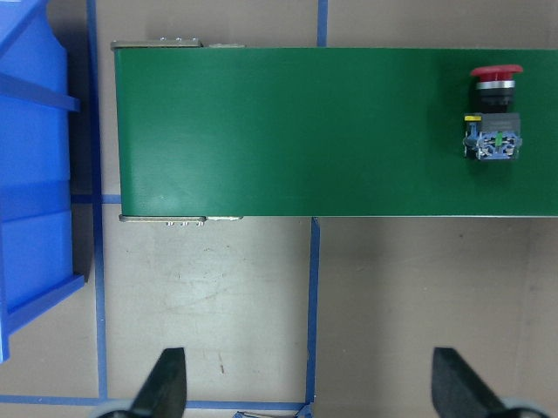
Query: What direction, left or right, puts the gripper in line with the red-capped button?
Result: right
Query: For this image, determine the depth of the red-capped button. A rough figure will do.
Result: around 0.35 m
Query: vertical offset of the red-capped button from the tool axis in the tool frame? A rough figure will do.
Result: up 0.15 m
